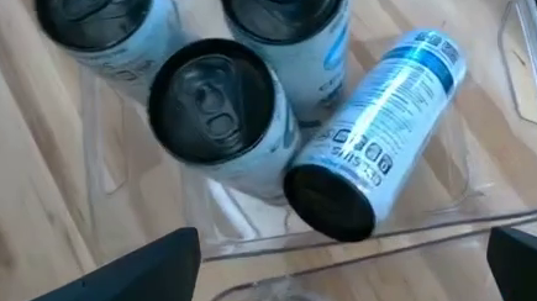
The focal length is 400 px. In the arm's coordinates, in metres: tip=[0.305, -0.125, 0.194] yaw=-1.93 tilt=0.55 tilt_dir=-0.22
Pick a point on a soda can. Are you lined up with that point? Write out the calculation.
Soda can: at (220, 112)
Going straight down, the gripper lands at: (347, 246)
Gap right in the image: about -0.052 m
Gap up in the image: about 0.052 m
Image right, in the arm's axes = (cos(yaw), sin(yaw)) = (cos(-1.93), sin(-1.93)) = (-0.352, -0.936)
Image up, in the arm's axes = (-sin(yaw), cos(yaw)) = (0.936, -0.352)
Move = gap right * image right + gap up * image up = -0.052 * (-0.352, -0.936) + 0.052 * (0.936, -0.352) = (0.067, 0.030) m
New position = tip + move = (0.305, -0.125) + (0.067, 0.030) = (0.372, -0.095) m
Length of the move = sqrt(0.067^2 + 0.030^2) = 0.073 m
Lined up (within 0.02 m)? 0.073 >= 0.02, so no
